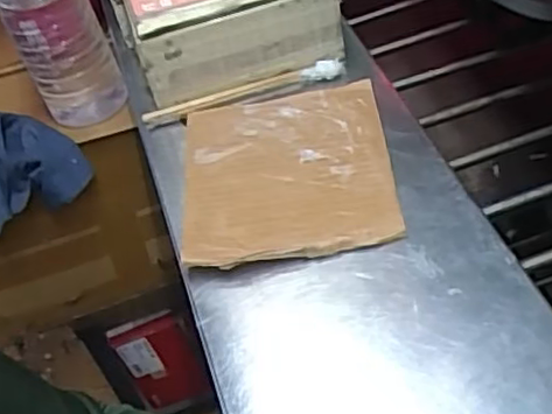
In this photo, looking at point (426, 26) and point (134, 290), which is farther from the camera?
point (134, 290)

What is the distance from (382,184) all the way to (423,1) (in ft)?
1.169

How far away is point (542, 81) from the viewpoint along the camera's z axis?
72.1cm

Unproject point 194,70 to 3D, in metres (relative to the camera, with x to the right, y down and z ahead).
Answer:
(-0.076, -0.127, 0.681)

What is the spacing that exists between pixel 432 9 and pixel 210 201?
0.404 meters

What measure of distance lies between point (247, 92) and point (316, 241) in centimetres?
20.7

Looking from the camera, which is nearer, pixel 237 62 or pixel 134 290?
pixel 237 62

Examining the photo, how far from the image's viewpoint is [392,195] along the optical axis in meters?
0.575

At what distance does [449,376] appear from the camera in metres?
0.478

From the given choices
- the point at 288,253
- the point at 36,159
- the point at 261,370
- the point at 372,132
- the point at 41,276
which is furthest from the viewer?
the point at 41,276

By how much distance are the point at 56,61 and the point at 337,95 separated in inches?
12.07

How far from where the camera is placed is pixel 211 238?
0.566 meters

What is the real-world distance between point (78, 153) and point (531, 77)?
494mm

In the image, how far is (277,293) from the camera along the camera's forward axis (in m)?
0.539

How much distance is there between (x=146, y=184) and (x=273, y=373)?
1.488 ft

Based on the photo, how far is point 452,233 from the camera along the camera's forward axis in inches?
21.94

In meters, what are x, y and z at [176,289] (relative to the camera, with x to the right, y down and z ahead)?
(-0.142, 0.119, 1.050)

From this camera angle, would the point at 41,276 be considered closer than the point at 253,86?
No

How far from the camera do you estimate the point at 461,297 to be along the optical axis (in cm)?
51.7

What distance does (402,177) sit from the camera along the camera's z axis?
0.608 m

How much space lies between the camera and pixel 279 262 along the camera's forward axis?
55.5cm

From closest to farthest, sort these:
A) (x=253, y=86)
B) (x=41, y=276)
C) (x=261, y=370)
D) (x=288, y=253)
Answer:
1. (x=261, y=370)
2. (x=288, y=253)
3. (x=253, y=86)
4. (x=41, y=276)

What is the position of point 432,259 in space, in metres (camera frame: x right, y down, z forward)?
(0.118, 0.040, 0.543)
